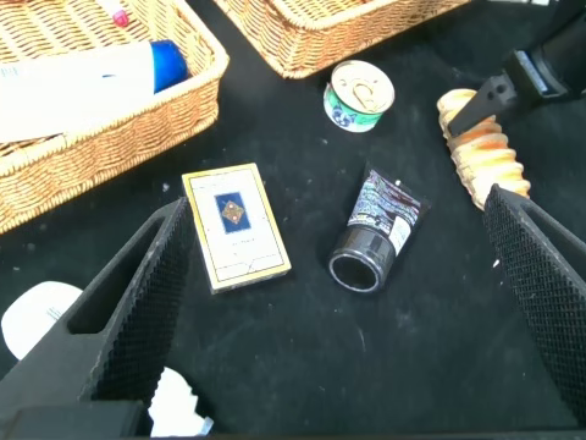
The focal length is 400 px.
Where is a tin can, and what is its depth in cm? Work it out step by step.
Location: (359, 89)
Endpoints: (338, 123), (375, 67)
Span in pixels = sqrt((375 - 338)^2 + (123 - 67)^2) = 67 px
Physical span: about 6.7 cm
Depth = focal length * physical span / span in pixels = 400 * 6.7 / 67 = 40.0 cm
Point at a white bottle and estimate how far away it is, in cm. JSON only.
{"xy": [50, 95], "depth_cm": 28.3}
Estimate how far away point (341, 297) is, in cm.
32.1
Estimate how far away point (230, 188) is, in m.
0.319
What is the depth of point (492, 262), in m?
0.380
